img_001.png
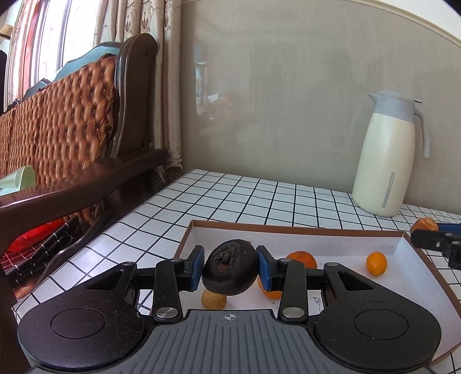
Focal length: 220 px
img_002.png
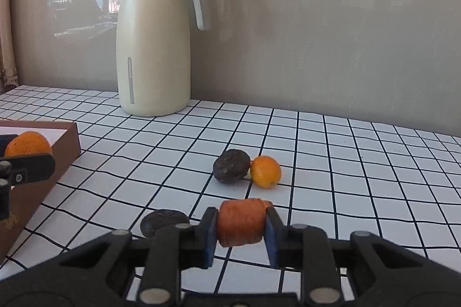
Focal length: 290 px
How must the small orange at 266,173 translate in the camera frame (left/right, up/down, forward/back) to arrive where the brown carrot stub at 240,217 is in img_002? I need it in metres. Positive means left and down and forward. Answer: (+0.028, +0.003, -0.174)
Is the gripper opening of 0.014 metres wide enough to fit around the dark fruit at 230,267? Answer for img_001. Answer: No.
